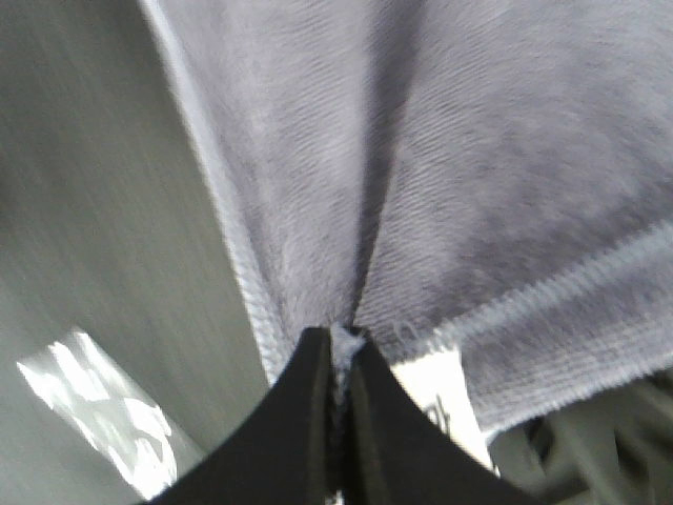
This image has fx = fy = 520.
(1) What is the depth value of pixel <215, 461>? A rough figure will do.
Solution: It's about 7 centimetres away.
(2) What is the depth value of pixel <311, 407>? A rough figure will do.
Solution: Close to 8 centimetres.
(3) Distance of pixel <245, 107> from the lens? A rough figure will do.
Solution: It's 22 centimetres away.
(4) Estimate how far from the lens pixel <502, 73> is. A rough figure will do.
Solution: Roughly 22 centimetres from the viewpoint.
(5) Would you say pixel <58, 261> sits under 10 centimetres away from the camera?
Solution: No.
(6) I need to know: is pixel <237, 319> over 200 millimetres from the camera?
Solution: Yes.
